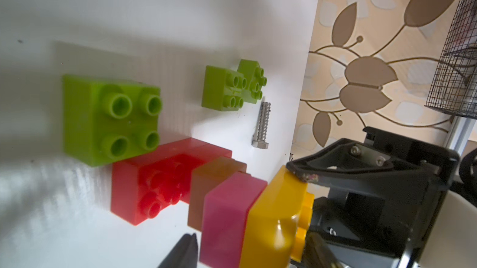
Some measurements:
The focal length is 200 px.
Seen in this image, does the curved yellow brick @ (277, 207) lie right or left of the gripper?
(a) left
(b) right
b
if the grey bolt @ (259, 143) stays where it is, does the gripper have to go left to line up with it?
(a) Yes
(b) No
b
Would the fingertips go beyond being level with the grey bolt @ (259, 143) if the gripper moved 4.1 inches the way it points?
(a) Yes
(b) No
b
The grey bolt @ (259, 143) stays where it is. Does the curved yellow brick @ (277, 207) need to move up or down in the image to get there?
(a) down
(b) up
b
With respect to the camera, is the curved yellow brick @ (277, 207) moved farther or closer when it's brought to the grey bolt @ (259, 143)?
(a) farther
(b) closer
a
